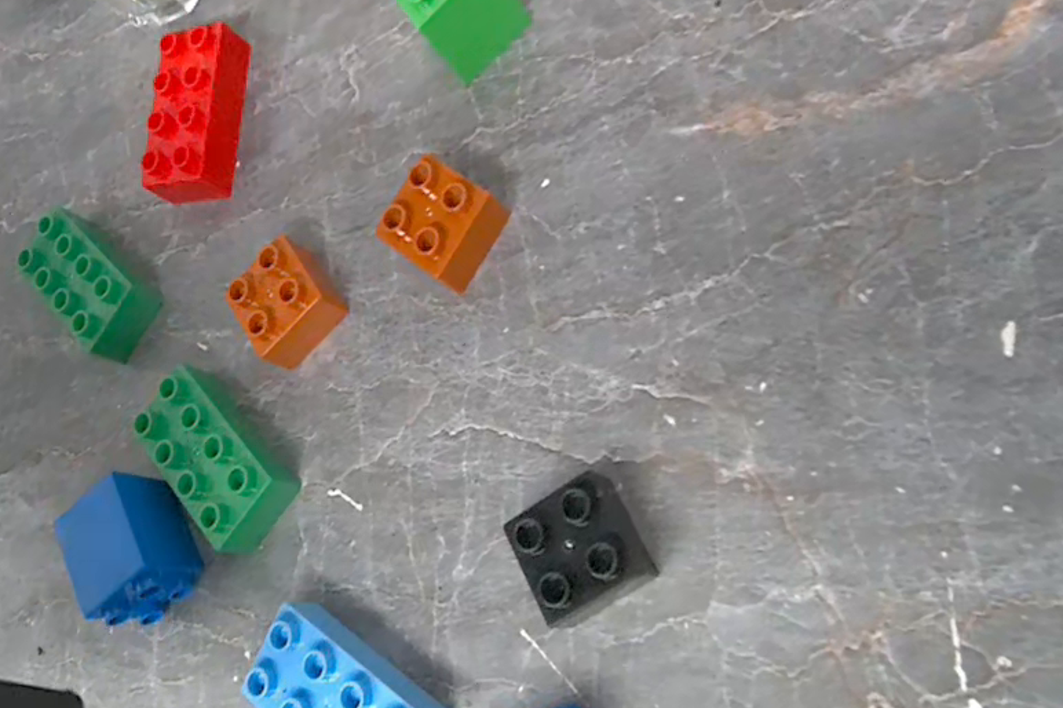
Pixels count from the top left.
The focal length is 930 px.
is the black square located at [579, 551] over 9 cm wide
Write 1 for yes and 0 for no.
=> 0
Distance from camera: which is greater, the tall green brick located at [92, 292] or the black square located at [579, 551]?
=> The tall green brick sits farther back.
